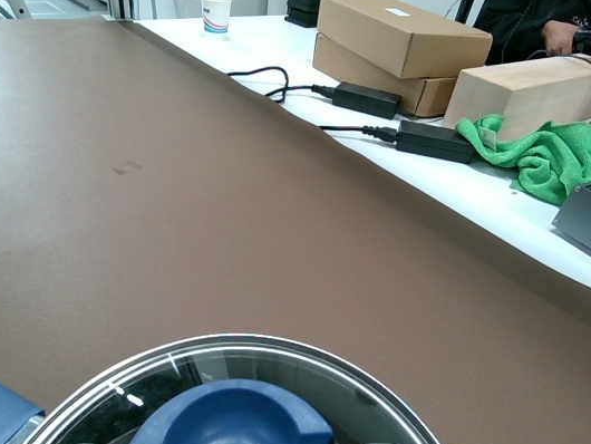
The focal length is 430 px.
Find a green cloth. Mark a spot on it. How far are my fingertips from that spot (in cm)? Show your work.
Where the fingertips would meet: at (246, 414), depth ≈ 16.4 cm
Green cloth: at (558, 157), depth ≈ 53.8 cm
Ahead = object depth - fingertip depth = 53.8 - 16.4 = 37.4 cm
Right of the fingertips ≈ 36.8 cm
Down from the fingertips ≈ -18.0 cm
Distance = sqrt(ahead^2 + right^2 + down^2) = sqrt(37.4^2 + 36.8^2 + (-18.0)^2) = 55.5 cm
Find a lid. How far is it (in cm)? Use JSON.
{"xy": [112, 405], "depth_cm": 17.8}
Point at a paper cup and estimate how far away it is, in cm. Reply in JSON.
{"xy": [214, 1], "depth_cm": 93.9}
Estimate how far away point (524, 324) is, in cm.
36.2
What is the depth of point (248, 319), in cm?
33.6
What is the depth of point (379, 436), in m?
0.179
